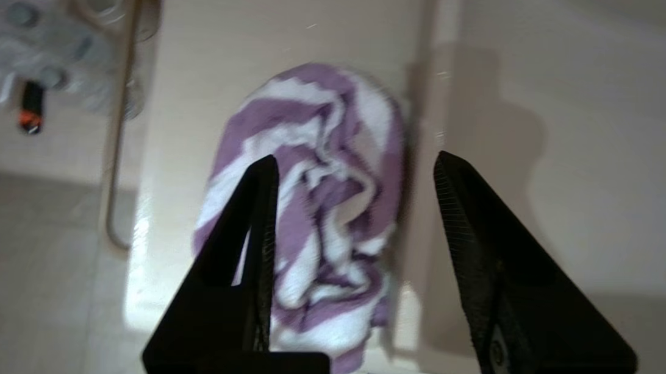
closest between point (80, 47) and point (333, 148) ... point (333, 148)
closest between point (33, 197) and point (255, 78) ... point (255, 78)
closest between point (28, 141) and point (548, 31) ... point (548, 31)
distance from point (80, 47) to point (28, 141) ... 287 mm
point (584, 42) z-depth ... 346 mm
